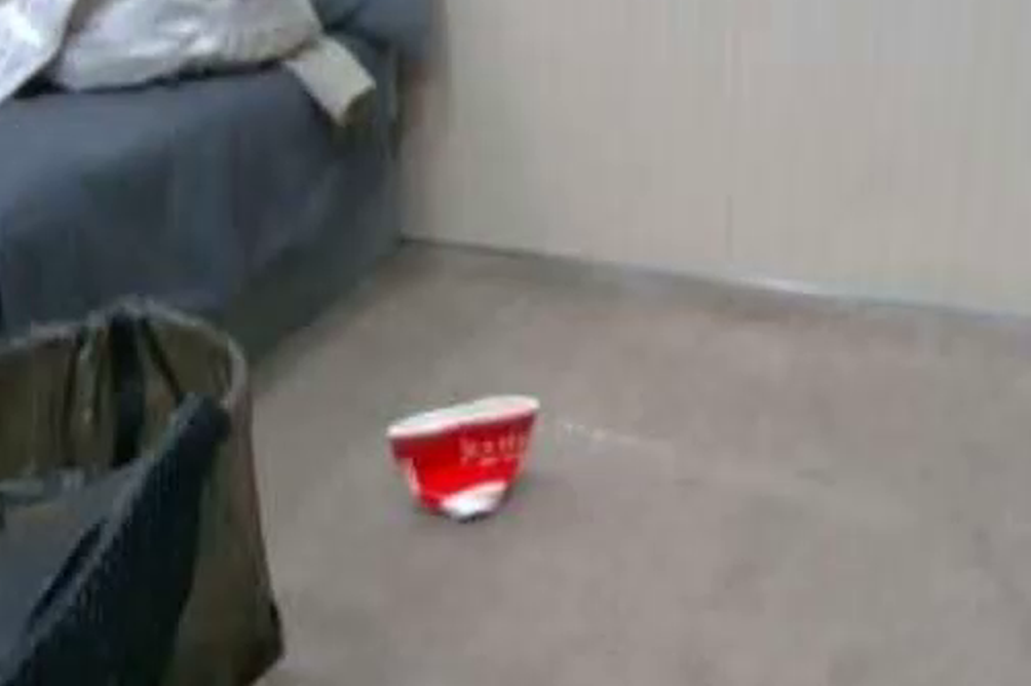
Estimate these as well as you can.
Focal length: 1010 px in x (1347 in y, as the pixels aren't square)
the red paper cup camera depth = 105.0 cm.
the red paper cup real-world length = 12.8 cm.
